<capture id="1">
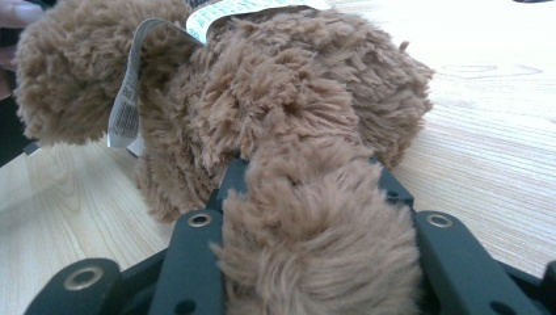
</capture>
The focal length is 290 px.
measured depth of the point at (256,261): 6.3 centimetres
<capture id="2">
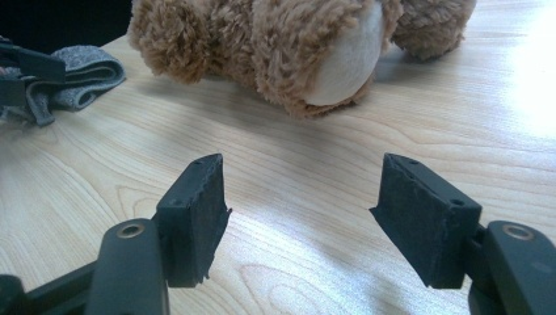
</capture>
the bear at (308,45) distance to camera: 15.5 centimetres
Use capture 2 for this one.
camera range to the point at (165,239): 6.9 centimetres
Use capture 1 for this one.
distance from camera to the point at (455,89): 21.5 centimetres
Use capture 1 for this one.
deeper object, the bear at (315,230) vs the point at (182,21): The point at (182,21)
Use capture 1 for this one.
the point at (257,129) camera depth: 9.0 centimetres
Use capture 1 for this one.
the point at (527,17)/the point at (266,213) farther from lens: The point at (527,17)
